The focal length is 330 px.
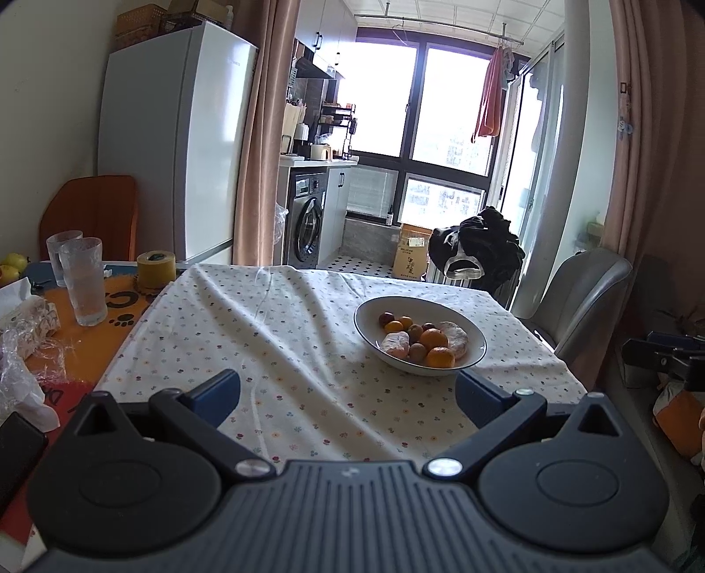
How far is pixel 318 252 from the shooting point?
2.517 metres

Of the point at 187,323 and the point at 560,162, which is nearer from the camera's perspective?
the point at 187,323

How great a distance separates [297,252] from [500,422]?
2049 mm

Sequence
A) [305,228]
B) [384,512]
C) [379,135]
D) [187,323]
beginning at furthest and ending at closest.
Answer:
[379,135] > [305,228] > [187,323] > [384,512]

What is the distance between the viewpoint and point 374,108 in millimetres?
2774

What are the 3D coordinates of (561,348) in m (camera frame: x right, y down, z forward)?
(0.764, 0.199, 0.987)

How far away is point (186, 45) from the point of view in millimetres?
757

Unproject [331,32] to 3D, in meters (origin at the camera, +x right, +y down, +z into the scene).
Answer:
(-0.128, -1.969, 1.891)

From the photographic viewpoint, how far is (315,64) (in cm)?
174.3

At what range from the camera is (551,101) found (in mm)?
1291

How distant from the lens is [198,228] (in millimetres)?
1099

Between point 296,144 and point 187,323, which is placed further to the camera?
point 296,144

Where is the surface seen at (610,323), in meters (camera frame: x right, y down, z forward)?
(1.154, 0.131, 1.095)

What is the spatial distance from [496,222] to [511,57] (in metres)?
1.474

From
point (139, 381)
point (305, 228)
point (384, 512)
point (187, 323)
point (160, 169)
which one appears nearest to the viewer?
point (384, 512)

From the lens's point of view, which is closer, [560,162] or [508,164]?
[560,162]

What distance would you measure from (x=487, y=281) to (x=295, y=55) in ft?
5.223

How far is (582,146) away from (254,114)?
1.455 meters

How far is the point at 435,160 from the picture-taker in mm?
2775

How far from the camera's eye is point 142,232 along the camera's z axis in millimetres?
1037

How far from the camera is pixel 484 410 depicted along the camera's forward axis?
107 mm

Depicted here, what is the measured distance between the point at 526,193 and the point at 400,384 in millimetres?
1692

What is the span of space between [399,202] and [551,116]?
178.5 centimetres
